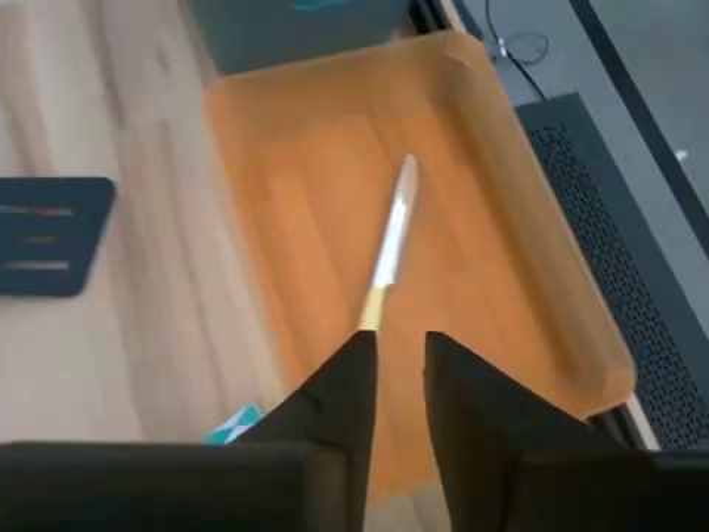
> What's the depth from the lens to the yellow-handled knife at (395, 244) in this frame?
About 34 centimeters from the camera.
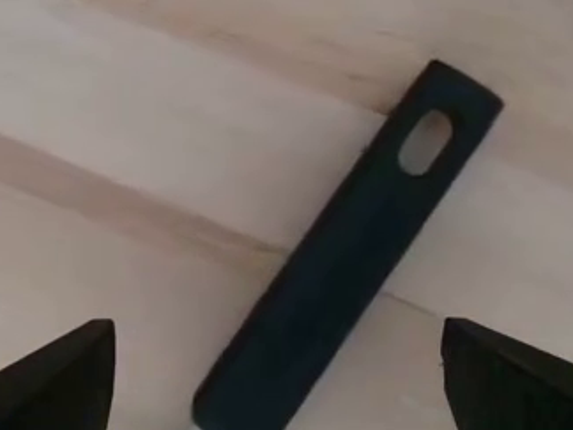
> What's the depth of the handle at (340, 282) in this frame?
About 15 centimeters from the camera.
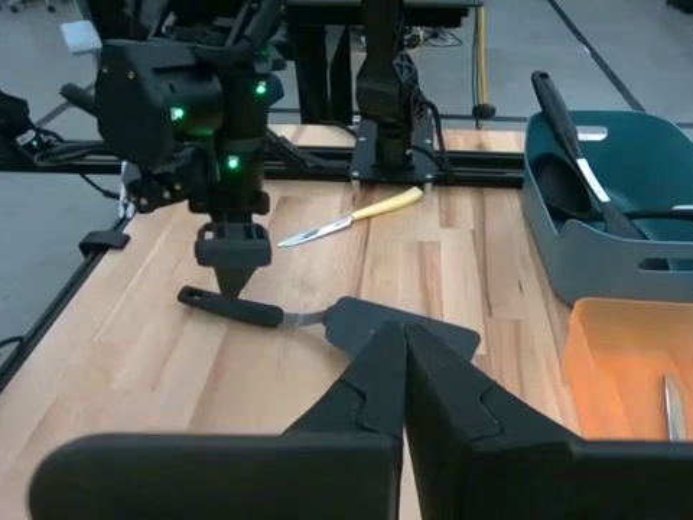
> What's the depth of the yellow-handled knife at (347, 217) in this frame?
About 64 centimeters from the camera.
